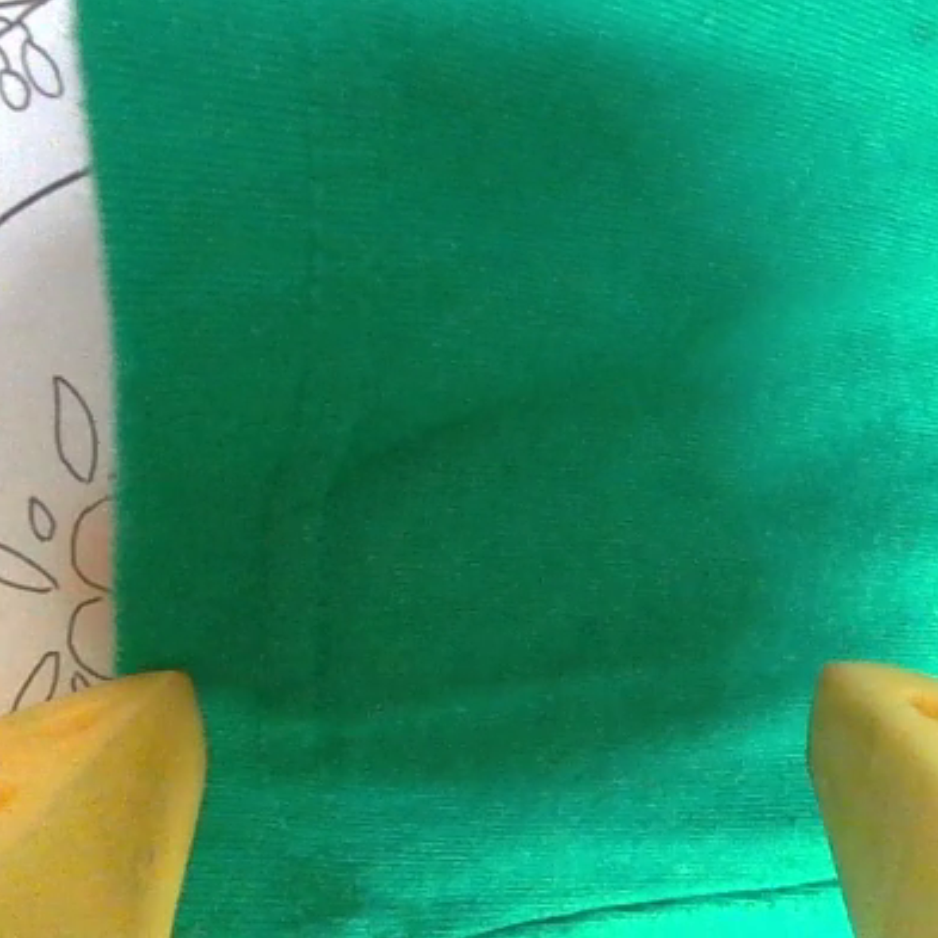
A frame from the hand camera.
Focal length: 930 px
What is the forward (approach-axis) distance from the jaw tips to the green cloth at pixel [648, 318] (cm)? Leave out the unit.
2.2
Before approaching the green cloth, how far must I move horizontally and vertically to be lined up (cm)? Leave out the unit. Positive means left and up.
[-1.5, 3.4]
